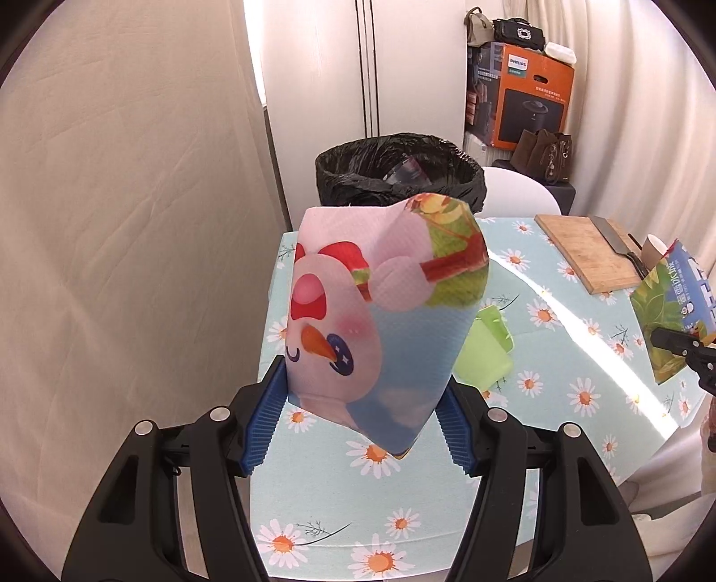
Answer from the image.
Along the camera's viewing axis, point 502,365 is 0.294 meters out.
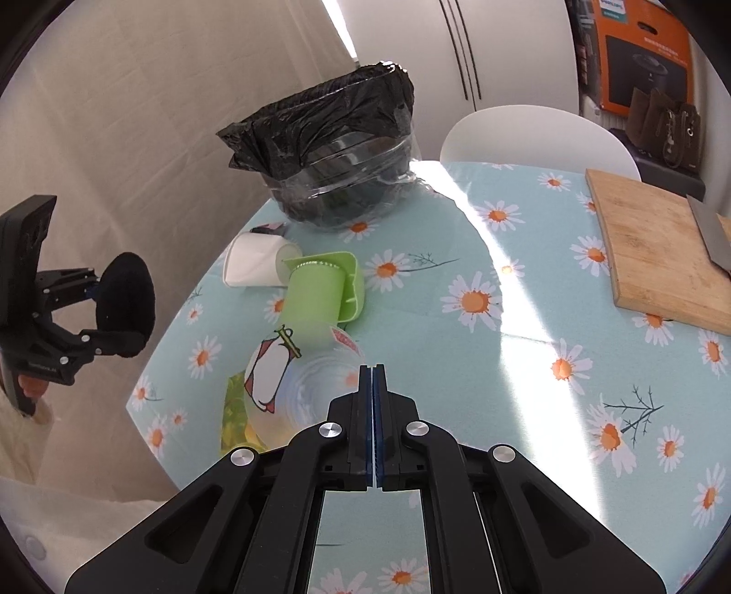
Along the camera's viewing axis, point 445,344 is 0.235 meters out.
